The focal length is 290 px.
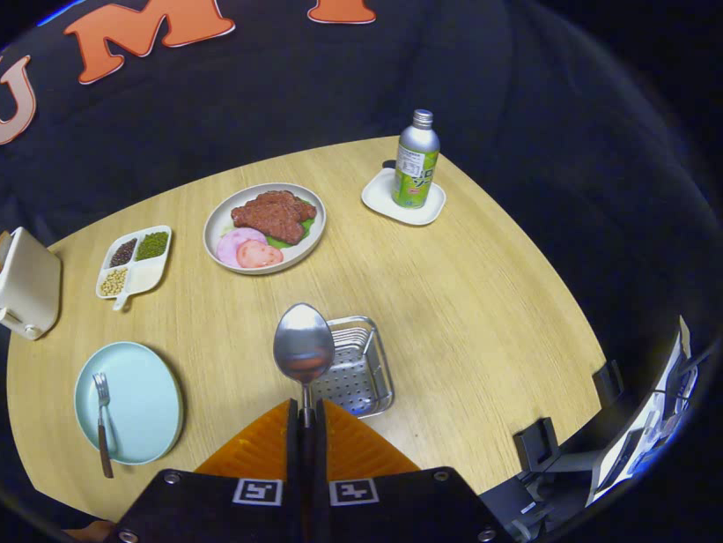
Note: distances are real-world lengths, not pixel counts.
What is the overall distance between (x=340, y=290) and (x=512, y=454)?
0.347 meters

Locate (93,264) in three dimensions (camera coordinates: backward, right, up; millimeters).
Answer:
(-417, -559, 30)

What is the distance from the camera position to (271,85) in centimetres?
50.3

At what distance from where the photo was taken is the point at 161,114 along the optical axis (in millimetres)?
443

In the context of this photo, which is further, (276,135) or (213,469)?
(276,135)

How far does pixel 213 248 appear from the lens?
0.419 meters

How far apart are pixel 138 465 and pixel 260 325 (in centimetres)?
30.0

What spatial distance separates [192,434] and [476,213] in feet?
1.924

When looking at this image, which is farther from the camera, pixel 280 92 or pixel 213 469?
pixel 280 92

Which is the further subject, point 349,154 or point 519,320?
point 349,154

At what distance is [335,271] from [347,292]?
4.3cm

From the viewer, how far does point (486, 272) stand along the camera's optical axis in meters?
0.411

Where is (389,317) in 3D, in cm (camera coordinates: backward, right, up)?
(-36.3, 3.7, -6.7)

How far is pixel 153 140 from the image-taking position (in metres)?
0.491

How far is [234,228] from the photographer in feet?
1.488

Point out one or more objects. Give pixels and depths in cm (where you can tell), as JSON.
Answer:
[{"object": "bottle", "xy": [416, 162], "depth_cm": 39.3}, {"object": "toaster", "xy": [23, 285]}, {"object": "blue plate", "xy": [129, 403], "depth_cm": 25.4}, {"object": "spoon", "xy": [303, 345], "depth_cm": 16.0}, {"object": "white coaster", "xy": [388, 200], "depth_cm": 49.5}, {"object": "table", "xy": [459, 310], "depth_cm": 37.2}]

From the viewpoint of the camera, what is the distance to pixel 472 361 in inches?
12.90

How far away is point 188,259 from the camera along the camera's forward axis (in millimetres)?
419
